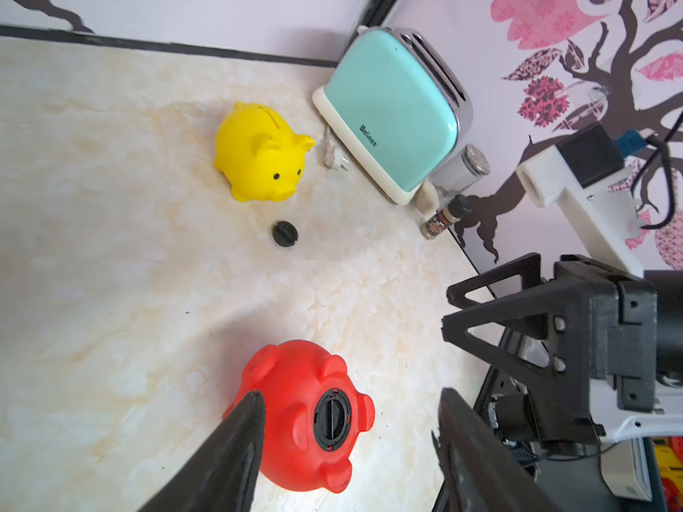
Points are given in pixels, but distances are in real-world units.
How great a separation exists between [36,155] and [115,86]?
0.131 metres

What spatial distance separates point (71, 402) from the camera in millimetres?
236

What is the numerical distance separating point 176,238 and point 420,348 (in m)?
0.381

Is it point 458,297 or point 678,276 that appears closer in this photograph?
point 678,276

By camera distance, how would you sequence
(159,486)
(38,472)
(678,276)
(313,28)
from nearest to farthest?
(678,276), (38,472), (159,486), (313,28)

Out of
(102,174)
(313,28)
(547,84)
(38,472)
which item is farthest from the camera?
(313,28)

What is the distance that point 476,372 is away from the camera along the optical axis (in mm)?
522

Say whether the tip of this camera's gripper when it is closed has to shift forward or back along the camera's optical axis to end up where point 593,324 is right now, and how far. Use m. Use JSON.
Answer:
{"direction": "forward", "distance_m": 0.049}

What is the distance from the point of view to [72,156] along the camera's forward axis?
0.303 meters

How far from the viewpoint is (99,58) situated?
36.3cm

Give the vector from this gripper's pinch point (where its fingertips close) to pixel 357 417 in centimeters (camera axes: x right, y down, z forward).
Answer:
(1.3, 9.1, 16.9)

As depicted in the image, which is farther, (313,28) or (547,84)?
(313,28)

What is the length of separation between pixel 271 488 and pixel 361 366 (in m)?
0.162

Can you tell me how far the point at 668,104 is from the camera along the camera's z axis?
17.57 inches

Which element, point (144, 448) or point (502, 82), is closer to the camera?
point (144, 448)

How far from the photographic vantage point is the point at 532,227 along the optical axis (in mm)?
638

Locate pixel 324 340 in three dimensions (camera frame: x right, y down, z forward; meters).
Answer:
(-0.021, 0.103, 0.381)

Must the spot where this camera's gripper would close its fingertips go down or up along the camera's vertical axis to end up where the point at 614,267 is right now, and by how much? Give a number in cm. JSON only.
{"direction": "up", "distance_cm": 4.0}

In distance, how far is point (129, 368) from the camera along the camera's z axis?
26.3cm

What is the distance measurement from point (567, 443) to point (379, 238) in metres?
0.378

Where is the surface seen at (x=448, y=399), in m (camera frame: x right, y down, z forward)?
(0.033, 0.042, 0.090)

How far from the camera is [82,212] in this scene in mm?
289

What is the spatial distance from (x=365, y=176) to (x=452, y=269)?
10.33 inches

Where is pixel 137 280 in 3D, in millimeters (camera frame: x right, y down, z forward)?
(-202, 23, 291)

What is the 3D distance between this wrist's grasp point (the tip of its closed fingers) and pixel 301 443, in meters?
0.153

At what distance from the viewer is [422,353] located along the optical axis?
18.43 inches

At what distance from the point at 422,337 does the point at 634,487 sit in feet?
1.649
